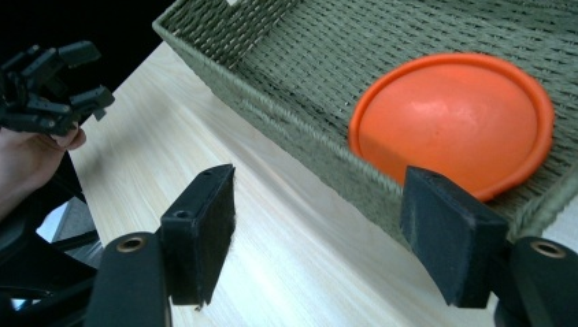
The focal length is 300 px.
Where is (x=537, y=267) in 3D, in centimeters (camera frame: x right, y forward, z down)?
(5.0, 6.0, 2.1)

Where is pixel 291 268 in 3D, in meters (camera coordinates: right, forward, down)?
(0.002, 0.269, 0.095)

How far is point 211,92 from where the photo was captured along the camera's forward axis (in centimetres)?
43.2

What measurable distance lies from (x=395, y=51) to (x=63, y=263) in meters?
0.634

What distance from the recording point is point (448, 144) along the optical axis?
238 mm

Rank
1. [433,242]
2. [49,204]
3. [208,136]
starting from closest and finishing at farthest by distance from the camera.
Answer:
1. [433,242]
2. [208,136]
3. [49,204]

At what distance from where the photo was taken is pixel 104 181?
452 millimetres

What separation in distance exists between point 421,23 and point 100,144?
513 mm

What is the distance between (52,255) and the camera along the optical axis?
0.510 m

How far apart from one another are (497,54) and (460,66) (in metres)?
0.045

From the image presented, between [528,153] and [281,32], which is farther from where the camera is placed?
[281,32]

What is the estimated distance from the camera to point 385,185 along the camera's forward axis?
14.3 cm

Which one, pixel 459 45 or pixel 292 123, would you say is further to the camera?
pixel 459 45

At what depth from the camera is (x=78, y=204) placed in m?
1.657

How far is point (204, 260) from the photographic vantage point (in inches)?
2.85

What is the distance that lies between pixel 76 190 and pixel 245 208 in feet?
4.742

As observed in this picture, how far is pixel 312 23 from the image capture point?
15.64 inches

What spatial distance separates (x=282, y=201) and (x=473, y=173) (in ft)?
0.553

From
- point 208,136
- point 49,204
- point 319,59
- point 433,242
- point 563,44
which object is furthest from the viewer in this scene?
point 49,204

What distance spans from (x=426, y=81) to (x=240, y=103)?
0.178 meters

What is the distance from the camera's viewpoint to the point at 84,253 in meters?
1.443

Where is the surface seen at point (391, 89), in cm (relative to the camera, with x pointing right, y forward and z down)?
(9.6, 27.9, -6.9)

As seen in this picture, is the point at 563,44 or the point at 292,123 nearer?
the point at 292,123
